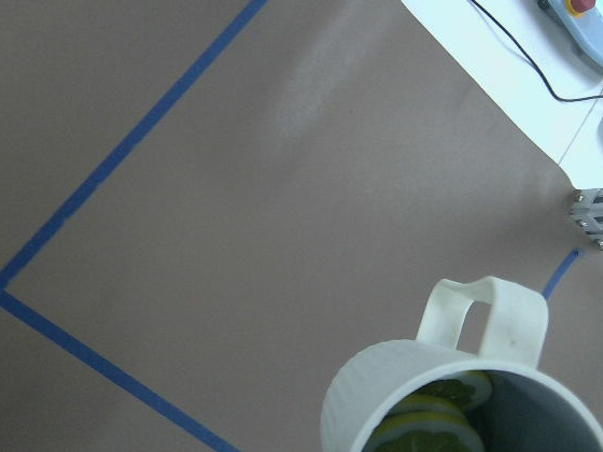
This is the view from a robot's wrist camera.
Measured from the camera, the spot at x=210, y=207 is 39.4cm away.
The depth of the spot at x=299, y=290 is 41.7cm.
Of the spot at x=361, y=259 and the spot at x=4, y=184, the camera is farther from the spot at x=361, y=259.
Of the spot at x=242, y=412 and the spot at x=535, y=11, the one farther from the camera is the spot at x=535, y=11.
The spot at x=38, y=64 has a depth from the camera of 35.6cm.
